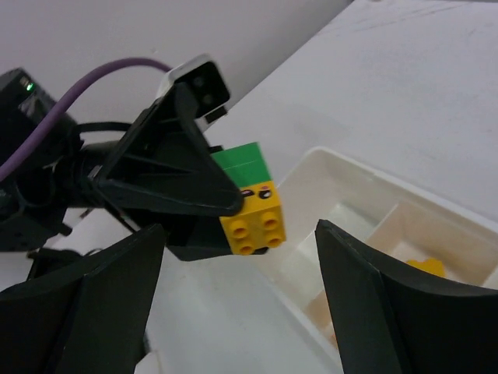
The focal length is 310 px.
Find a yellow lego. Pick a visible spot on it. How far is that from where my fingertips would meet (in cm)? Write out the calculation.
Where the fingertips would meet: at (239, 229), depth ≈ 14.9 cm
Yellow lego: at (253, 218), depth ≈ 15.3 cm
Forward = object depth − fingertip depth = 15.3 − 14.9 = 0.4 cm
Right of the fingertips ≈ 0.7 cm
Down from the fingertips ≈ -0.5 cm
Total distance = √(forward² + right² + down²) = √(0.4² + 0.7² + (-0.5)²) = 0.9 cm
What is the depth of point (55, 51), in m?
0.520
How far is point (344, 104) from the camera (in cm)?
48.4
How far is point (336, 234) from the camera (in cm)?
12.1
